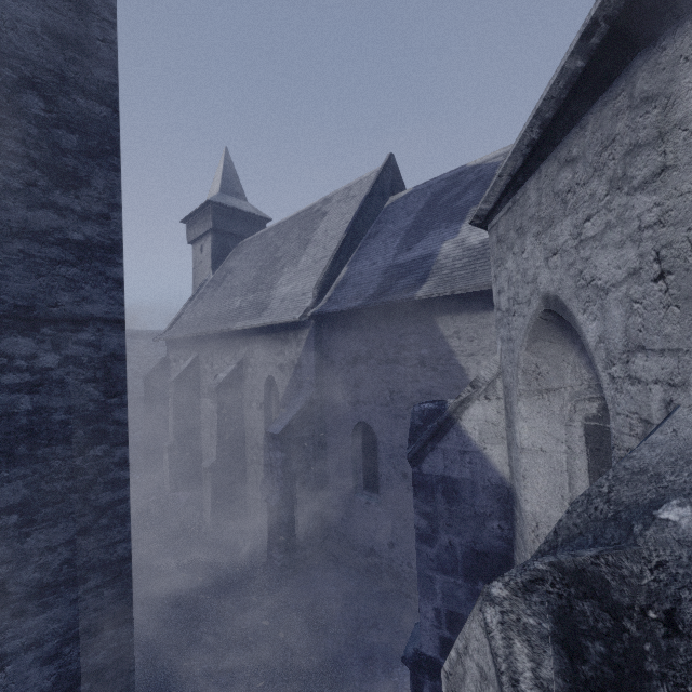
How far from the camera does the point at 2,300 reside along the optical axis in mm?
2924

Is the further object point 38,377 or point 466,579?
point 466,579

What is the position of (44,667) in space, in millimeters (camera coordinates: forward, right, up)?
(3051, -2655, -2836)

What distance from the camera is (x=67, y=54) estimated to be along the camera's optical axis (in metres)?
3.27

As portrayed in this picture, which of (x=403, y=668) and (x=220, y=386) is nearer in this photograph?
(x=403, y=668)

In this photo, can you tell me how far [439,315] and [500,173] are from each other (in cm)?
478

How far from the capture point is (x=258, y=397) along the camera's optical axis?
41.2 feet

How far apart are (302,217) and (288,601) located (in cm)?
1473

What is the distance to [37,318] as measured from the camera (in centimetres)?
307

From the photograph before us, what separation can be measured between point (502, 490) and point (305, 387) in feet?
24.5

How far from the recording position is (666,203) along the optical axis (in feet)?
5.11

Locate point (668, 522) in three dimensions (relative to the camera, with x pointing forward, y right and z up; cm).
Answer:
(113, 106, -58)

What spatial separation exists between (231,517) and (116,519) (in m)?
10.7

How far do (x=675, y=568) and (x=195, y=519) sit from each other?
1496cm

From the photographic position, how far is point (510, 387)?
3.41 meters

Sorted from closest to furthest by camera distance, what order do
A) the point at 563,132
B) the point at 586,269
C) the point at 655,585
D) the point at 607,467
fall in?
the point at 655,585 < the point at 586,269 < the point at 563,132 < the point at 607,467

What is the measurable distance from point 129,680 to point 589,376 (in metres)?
5.27

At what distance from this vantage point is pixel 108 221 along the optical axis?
3465 millimetres

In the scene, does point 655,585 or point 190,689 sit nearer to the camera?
point 655,585

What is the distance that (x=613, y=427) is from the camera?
1917mm

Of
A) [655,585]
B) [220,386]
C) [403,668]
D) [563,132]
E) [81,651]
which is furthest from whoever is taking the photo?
[220,386]

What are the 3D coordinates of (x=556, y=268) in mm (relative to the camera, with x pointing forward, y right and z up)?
(2451, 1490, 548)

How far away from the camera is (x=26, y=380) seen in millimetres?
3016
